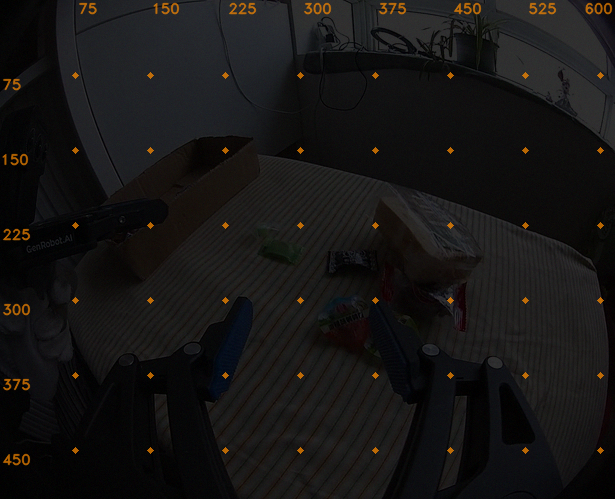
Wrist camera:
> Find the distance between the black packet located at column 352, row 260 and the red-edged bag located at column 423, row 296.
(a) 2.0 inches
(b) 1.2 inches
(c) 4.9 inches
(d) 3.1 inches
d
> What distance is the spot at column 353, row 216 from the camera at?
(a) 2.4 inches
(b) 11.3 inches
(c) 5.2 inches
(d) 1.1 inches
b
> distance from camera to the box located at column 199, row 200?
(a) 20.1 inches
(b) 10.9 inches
b
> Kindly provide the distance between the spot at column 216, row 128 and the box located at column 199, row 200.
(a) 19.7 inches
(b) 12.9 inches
b
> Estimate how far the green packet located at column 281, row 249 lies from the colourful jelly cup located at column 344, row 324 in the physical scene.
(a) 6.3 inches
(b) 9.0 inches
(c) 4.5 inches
c
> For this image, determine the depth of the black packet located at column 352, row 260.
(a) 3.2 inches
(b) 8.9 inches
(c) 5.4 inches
b
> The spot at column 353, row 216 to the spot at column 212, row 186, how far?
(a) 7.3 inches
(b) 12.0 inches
a
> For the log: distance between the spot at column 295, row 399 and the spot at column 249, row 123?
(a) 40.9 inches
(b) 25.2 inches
b
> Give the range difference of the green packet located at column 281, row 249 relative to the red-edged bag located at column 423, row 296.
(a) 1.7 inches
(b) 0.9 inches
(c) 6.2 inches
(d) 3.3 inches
d
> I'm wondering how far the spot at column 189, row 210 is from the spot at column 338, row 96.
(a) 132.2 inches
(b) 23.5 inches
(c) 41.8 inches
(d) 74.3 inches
b
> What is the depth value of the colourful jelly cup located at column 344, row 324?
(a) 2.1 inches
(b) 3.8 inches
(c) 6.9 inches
c
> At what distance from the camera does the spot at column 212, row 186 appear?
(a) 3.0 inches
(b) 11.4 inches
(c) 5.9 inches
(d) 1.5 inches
b
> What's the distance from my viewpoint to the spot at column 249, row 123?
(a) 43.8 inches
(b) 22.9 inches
b
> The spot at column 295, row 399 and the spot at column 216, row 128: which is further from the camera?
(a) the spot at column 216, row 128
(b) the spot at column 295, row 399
a
